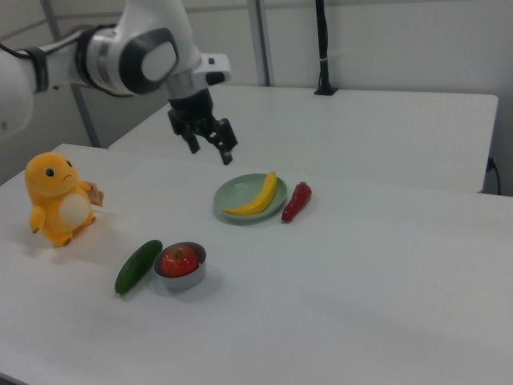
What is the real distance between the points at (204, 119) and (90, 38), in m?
0.240
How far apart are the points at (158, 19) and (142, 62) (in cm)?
7.8
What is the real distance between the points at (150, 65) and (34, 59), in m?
0.162
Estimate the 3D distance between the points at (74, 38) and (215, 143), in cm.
30.2
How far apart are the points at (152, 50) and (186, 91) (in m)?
0.125
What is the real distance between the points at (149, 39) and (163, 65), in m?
0.042
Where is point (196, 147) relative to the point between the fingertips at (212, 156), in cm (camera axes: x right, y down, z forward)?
-3.3, -2.0, 2.0
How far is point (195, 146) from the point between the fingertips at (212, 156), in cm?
4.4
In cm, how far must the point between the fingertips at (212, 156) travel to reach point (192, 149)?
4.5
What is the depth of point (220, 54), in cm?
86.5
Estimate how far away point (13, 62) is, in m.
0.571
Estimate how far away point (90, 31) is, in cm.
75.7
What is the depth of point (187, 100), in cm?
85.3
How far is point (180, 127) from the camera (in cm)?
98.7
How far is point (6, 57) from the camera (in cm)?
56.8
